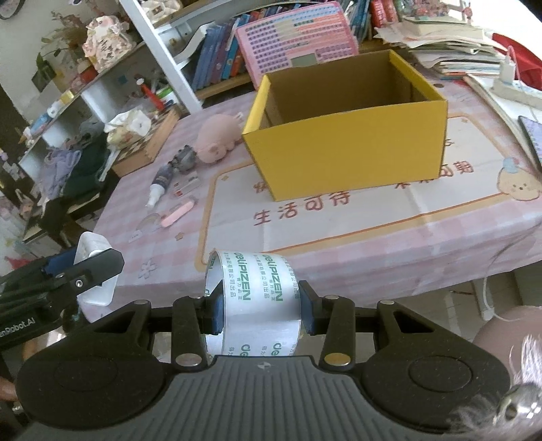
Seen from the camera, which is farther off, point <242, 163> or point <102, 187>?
point <102, 187>
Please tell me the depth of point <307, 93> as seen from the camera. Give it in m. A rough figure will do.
about 0.41 m
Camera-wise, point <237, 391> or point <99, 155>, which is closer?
point <237, 391>
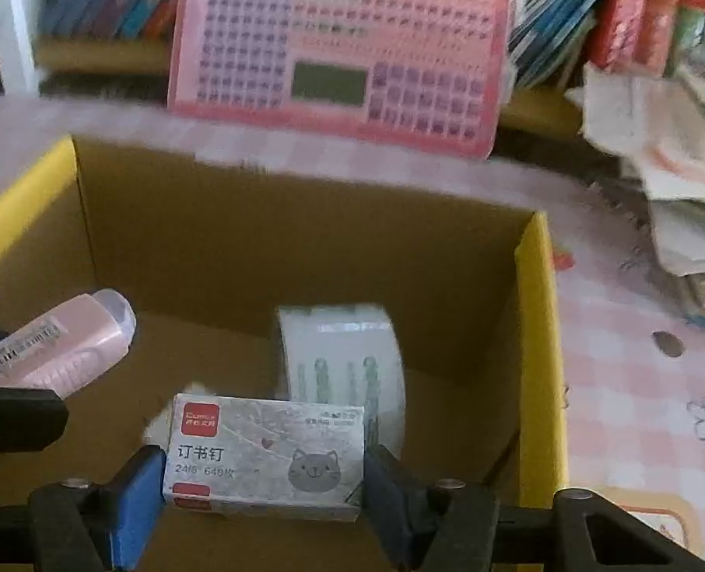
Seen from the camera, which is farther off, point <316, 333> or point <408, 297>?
point <408, 297>
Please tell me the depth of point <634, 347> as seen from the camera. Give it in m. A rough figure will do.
about 0.37 m
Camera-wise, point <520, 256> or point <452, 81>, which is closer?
point <520, 256>
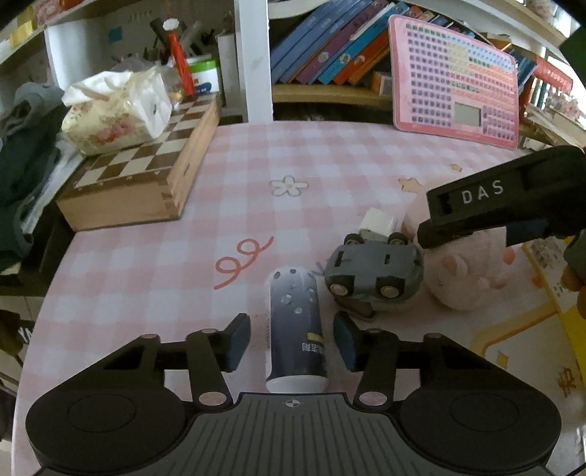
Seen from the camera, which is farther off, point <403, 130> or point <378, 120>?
point <378, 120>
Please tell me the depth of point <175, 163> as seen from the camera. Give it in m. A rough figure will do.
about 0.23 m
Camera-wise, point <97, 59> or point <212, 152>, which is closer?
point <212, 152>
